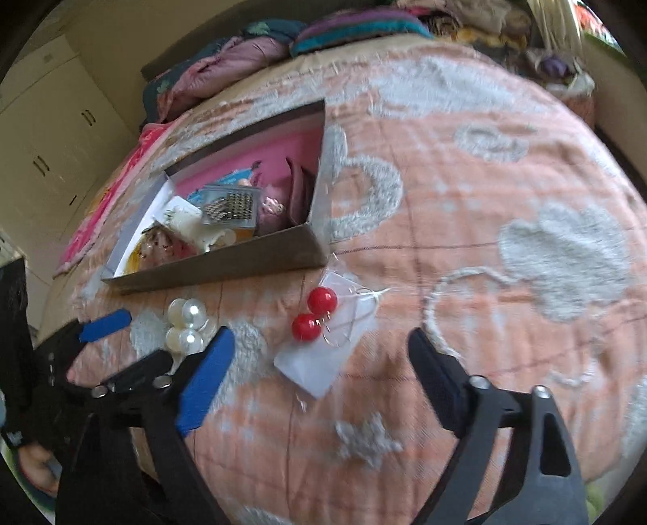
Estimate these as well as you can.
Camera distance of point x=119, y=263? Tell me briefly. From where the picture was taken, point x=119, y=263 is about 26.3cm away.
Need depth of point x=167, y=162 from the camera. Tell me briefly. The z-distance from the camera to point x=167, y=162 is 47.8cm.
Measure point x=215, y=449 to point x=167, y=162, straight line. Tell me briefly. The straight-line distance between point x=215, y=449 and point x=167, y=162 is 59.6cm.
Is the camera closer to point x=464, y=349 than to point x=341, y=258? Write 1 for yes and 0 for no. 1
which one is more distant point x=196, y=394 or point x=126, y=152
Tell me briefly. Between point x=196, y=394 and point x=126, y=152, the greater distance from the camera belongs to point x=126, y=152.
